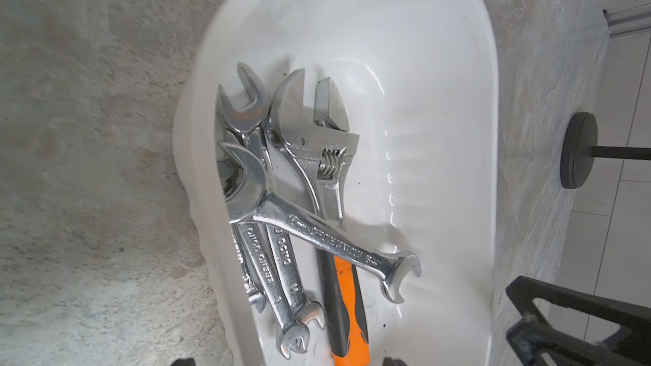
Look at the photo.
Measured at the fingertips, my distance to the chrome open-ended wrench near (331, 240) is 8 centimetres.
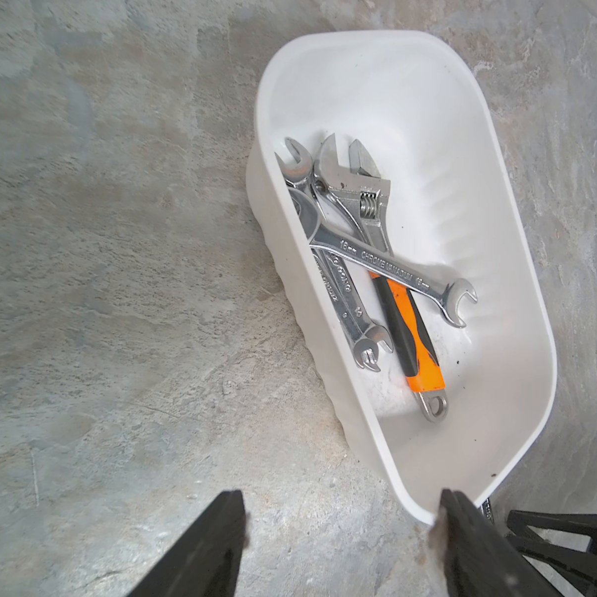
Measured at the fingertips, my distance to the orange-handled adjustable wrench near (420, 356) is 15 centimetres.
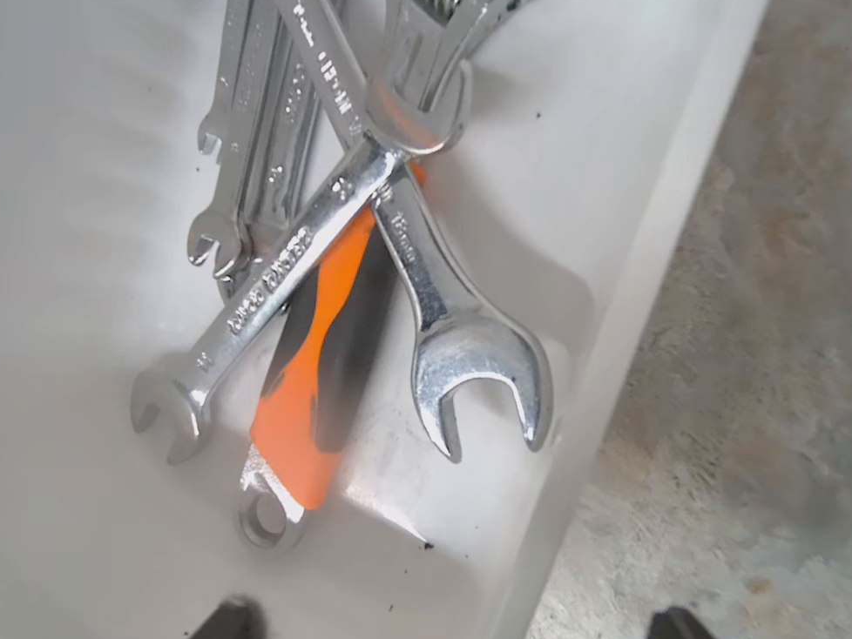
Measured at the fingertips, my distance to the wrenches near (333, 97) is 13 centimetres.
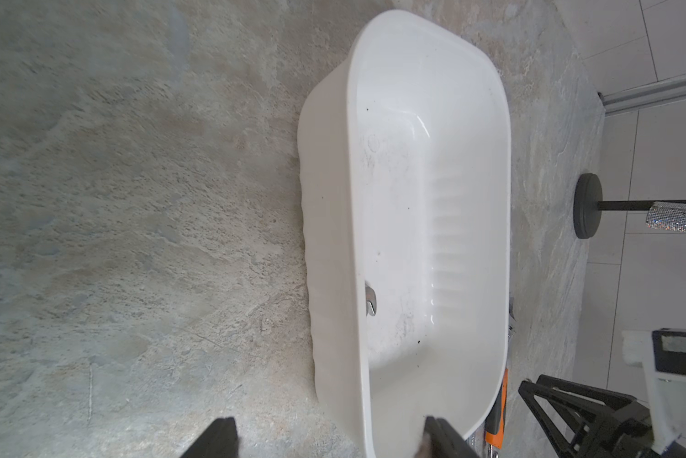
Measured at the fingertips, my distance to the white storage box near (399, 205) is 17 centimetres.
